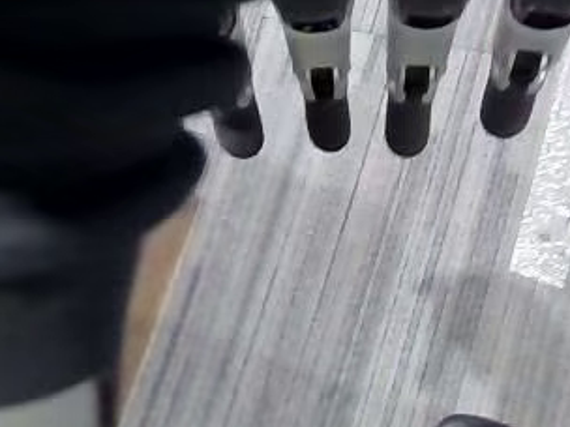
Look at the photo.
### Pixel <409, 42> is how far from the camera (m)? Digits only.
0.131

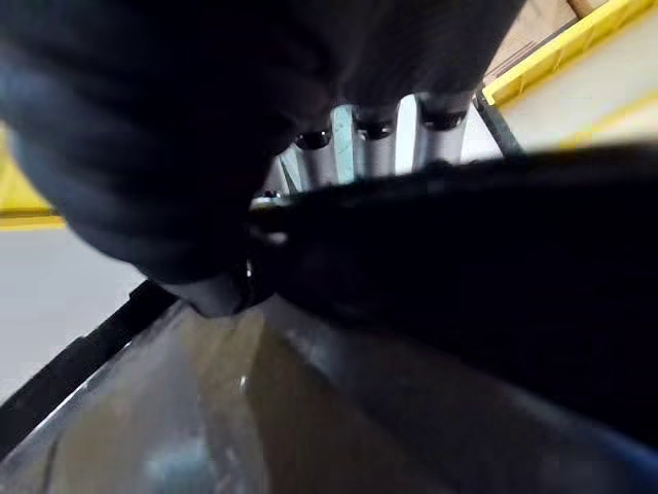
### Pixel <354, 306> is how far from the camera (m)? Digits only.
0.134

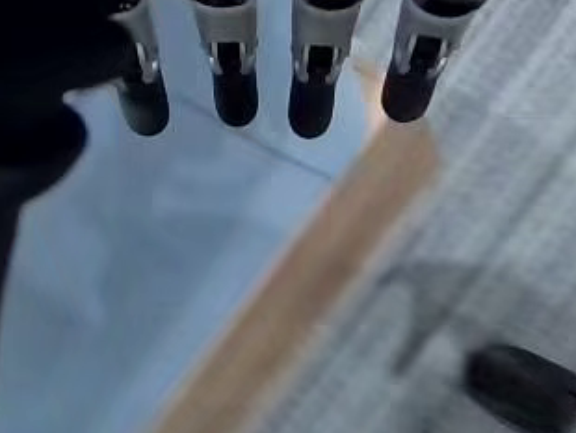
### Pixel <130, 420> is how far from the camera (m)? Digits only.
0.498

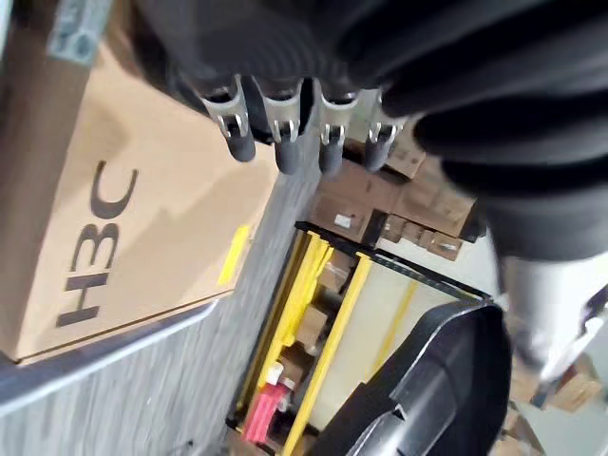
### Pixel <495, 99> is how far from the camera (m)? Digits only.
0.060

